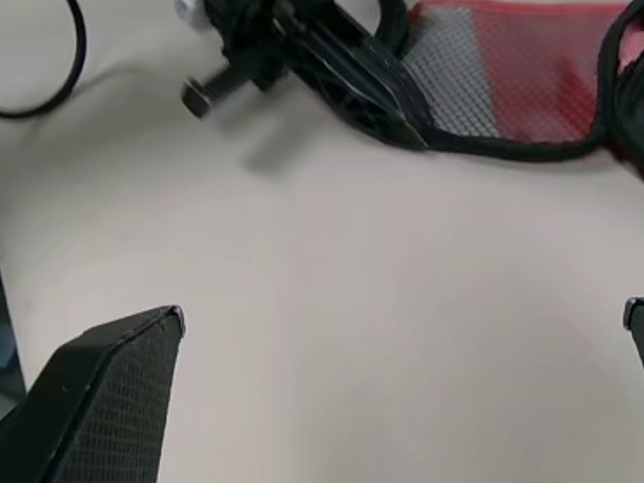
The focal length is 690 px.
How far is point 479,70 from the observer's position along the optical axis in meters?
0.34

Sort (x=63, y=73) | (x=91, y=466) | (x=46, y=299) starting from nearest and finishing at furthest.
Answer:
(x=91, y=466)
(x=46, y=299)
(x=63, y=73)

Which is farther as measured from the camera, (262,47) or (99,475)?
(262,47)

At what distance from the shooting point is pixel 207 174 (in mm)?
318

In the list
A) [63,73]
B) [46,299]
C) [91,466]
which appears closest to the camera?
[91,466]

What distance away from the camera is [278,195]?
0.31m

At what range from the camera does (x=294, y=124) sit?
33.7 centimetres

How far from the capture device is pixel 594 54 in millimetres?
343

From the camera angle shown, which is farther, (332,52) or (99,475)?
(332,52)

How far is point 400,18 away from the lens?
1.170ft

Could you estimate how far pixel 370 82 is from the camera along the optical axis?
0.30 meters

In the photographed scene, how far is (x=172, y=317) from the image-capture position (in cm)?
10.2

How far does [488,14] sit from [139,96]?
7.48 inches

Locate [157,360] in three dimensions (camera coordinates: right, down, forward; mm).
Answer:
(-23, 16, 94)

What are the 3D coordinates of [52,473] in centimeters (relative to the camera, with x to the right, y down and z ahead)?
(-2.5, 2.1, 6.2)

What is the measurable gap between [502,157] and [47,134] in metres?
0.22

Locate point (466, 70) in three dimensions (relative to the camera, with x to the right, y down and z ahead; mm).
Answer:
(72, -85, 339)

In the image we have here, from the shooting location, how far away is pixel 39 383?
0.241ft

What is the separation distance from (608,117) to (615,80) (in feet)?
0.09

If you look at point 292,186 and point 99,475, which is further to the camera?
point 292,186

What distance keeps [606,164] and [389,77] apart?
10.4cm

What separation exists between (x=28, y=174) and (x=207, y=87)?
10.2cm

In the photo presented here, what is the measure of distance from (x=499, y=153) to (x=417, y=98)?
0.04 metres
